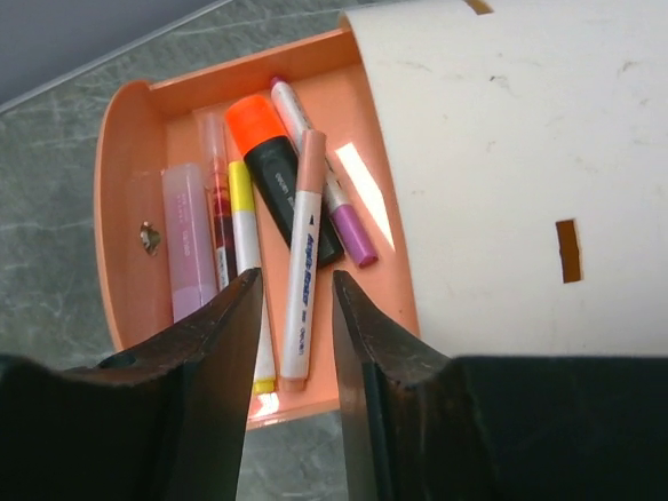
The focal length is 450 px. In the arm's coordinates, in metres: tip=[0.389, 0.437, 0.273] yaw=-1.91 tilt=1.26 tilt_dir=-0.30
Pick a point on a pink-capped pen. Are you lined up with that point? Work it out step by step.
Pink-capped pen: pixel (302, 255)
Going straight down, the gripper lands at: (317, 317)
Gap right in the image: about -0.006 m
Gap up in the image: about 0.028 m
Image right, in the arm's axes = (cos(yaw), sin(yaw)) = (cos(-1.91), sin(-1.91)) = (-0.333, -0.943)
Image up, in the arm's axes = (-sin(yaw), cos(yaw)) = (0.943, -0.333)
Move = gap right * image right + gap up * image up = -0.006 * (-0.333, -0.943) + 0.028 * (0.943, -0.333) = (0.028, -0.004) m
Goal = tip + move = (0.389, 0.437) + (0.028, -0.004) = (0.417, 0.433) m
Length of the move = sqrt(0.028^2 + (-0.004)^2) = 0.028 m
Lined up (within 0.02 m)? 0.028 >= 0.02, so no
